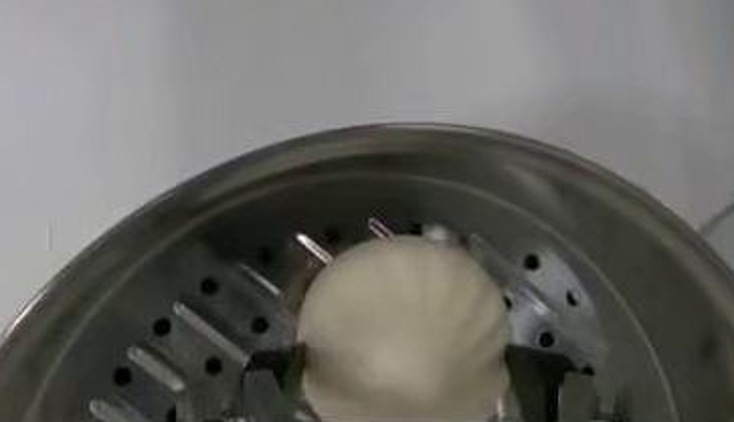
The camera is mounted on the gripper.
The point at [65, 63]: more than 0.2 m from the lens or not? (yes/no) yes
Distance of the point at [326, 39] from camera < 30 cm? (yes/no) no
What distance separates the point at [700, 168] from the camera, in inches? approx. 19.0 in
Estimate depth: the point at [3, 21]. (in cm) approx. 38.8 cm
